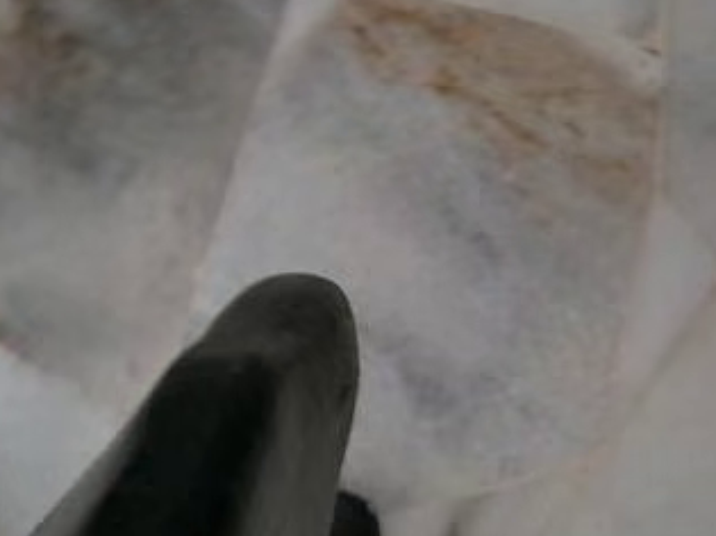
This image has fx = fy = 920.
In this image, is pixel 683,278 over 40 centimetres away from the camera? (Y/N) Y
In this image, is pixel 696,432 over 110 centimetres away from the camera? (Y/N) N
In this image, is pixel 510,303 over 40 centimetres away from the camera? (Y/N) Y
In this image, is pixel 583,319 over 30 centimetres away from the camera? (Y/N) Y
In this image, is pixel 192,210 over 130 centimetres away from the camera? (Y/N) N
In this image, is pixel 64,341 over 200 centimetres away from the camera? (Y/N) N
